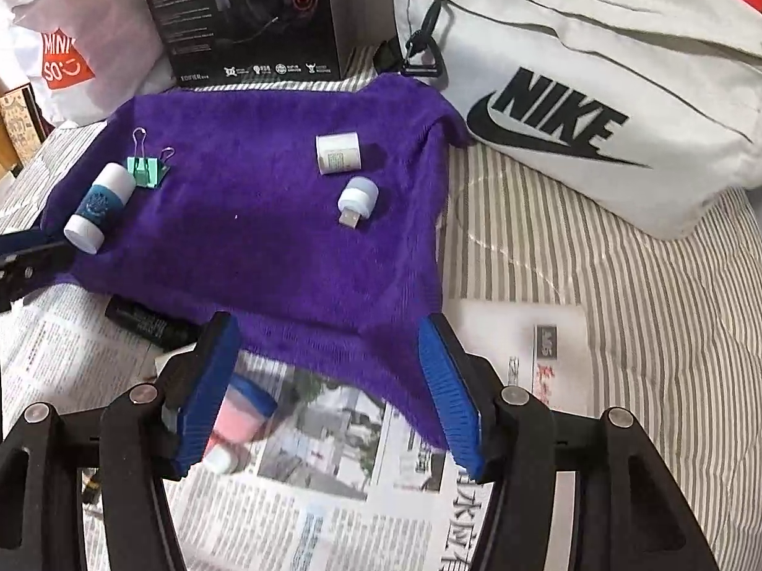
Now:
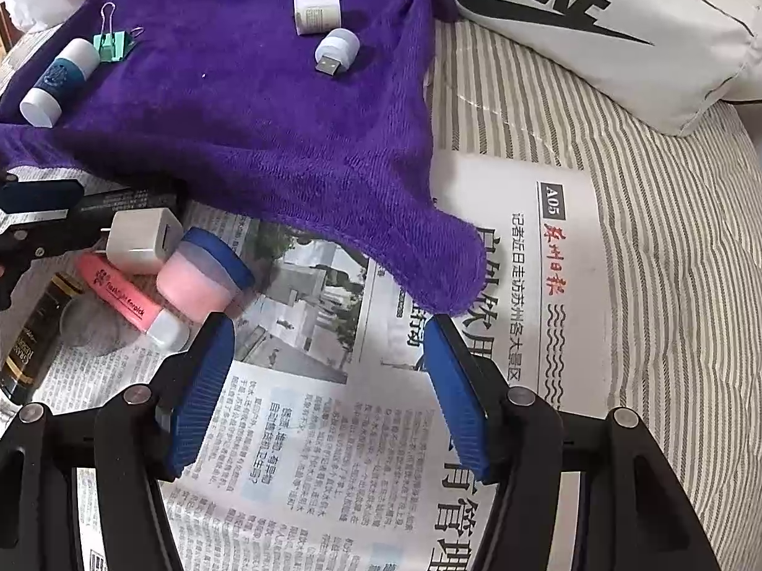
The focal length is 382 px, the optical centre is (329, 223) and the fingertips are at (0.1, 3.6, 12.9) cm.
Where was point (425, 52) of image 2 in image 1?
[438, 196]
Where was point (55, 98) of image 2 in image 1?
[97, 227]
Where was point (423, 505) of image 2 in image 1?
out of view
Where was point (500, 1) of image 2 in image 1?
[509, 131]
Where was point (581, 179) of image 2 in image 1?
[576, 315]
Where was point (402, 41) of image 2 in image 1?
[417, 185]
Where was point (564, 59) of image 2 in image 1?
[570, 181]
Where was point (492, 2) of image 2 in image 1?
[502, 131]
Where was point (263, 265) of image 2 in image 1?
[299, 407]
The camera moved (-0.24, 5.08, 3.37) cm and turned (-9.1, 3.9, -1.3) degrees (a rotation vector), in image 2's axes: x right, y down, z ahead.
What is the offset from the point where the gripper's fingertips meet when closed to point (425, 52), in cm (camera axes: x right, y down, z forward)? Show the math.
In image 1: (438, 196)
Lens distortion: too large to triangulate
Depth by eye ≈ 19.8 cm
Right of the camera ≈ 5.5 cm
Down from the camera ≈ -9.8 cm
Offset = (right, down, depth) - fingertips = (5.5, -9.8, 19.8) - (0.1, 3.6, 12.9) = (5.4, -13.4, 6.9) cm
Between the fingers? no
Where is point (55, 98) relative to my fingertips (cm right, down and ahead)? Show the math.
In image 1: (97, 227)
Lens distortion: too large to triangulate
Depth by eye ≈ 21.9 cm
Right of the camera ≈ -20.4 cm
Down from the camera ≈ -9.3 cm
Offset = (right, down, depth) - fingertips = (-20.4, -9.3, 21.9) - (0.1, 3.6, 12.9) = (-20.5, -12.9, 9.0) cm
Between the fingers? no
